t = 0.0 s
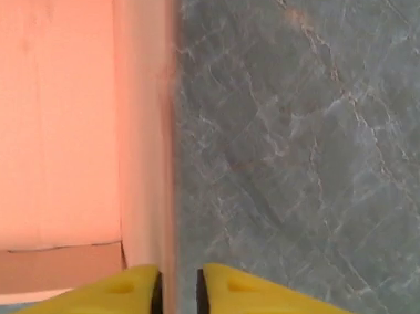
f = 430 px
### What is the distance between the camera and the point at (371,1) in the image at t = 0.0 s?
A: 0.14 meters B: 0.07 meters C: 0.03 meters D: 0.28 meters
D

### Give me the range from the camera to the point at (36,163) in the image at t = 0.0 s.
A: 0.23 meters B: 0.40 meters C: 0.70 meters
A

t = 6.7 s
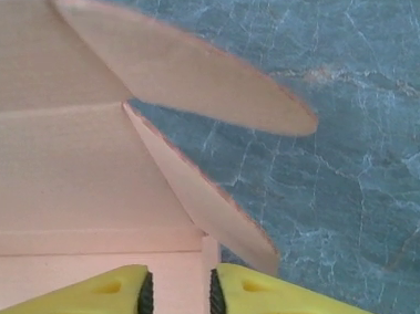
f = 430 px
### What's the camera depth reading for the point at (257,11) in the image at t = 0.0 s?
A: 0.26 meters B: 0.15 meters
A

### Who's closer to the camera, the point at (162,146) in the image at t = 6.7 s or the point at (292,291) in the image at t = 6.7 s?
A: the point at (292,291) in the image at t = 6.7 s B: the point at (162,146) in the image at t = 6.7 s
A

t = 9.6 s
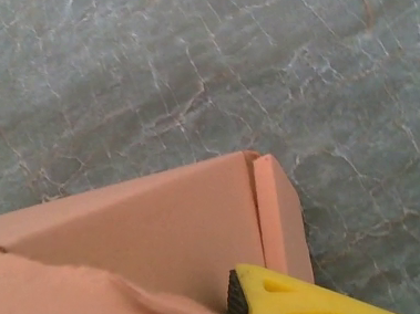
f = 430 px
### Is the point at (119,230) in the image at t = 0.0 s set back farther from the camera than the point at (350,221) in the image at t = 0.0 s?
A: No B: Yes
A

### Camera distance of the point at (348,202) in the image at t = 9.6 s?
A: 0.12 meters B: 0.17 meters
B

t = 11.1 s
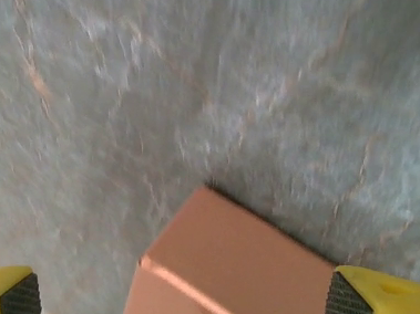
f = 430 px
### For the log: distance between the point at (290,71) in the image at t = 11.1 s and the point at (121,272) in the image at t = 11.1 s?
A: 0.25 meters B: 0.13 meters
A

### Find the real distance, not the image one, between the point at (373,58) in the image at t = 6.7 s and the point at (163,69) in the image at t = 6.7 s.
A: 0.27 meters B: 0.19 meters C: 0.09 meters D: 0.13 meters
B

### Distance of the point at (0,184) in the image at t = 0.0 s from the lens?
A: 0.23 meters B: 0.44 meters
A

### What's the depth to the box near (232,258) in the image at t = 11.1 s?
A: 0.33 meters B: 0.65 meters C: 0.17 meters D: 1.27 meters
C

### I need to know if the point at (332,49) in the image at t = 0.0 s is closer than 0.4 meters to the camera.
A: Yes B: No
A

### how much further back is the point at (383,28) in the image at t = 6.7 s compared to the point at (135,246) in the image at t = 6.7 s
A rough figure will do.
0.05 meters.

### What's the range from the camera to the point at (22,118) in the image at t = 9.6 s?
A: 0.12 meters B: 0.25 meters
B

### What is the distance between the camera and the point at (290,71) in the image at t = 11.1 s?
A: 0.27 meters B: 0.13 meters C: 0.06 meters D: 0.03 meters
B

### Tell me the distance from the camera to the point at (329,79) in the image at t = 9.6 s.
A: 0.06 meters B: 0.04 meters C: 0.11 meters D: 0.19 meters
D

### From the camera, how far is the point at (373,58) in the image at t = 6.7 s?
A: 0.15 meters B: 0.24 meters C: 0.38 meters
B

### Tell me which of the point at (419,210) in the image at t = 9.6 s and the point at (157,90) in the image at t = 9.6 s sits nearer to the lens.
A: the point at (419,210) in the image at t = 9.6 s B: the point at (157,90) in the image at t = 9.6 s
A

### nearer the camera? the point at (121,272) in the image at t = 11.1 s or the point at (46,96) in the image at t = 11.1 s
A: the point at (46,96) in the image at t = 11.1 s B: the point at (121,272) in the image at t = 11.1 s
A

